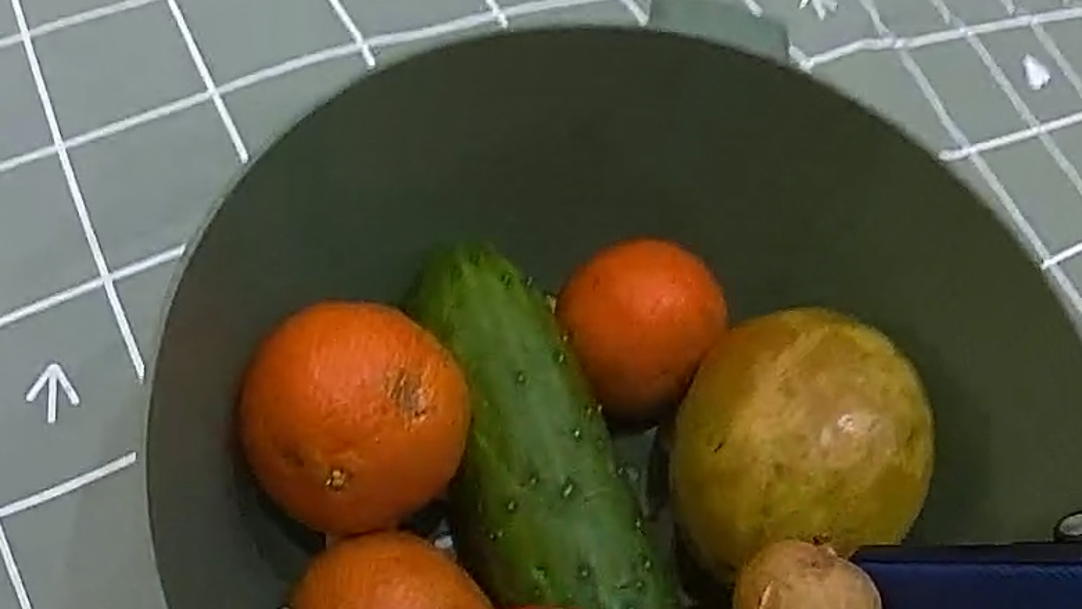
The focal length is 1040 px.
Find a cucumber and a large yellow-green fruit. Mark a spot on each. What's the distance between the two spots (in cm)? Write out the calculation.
Cucumber: pixel (538, 450), depth ≈ 20.9 cm
Large yellow-green fruit: pixel (805, 444), depth ≈ 20.2 cm
Offset across the image ≈ 5.3 cm
Depth offset = 20.9 - 20.2 = 0.7 cm
Total distance = √(offset across the image² + depth offset²) = √(5.3² + 0.7²) = 5.3 cm
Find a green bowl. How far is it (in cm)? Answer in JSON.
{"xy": [685, 132], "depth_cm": 22.9}
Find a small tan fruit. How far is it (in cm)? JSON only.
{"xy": [805, 597], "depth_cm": 17.0}
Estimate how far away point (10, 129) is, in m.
0.254
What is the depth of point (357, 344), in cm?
18.7
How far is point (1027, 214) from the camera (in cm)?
32.9
